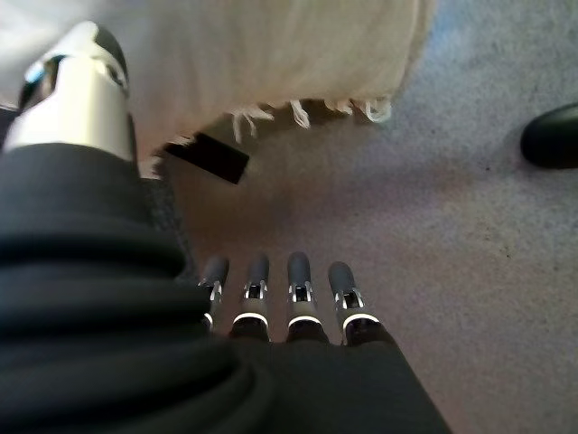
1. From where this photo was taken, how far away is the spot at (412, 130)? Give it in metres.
About 0.290 m.
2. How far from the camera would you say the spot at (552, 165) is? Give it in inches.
About 9.6 in.
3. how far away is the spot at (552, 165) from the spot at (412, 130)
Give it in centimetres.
About 12.6 cm.
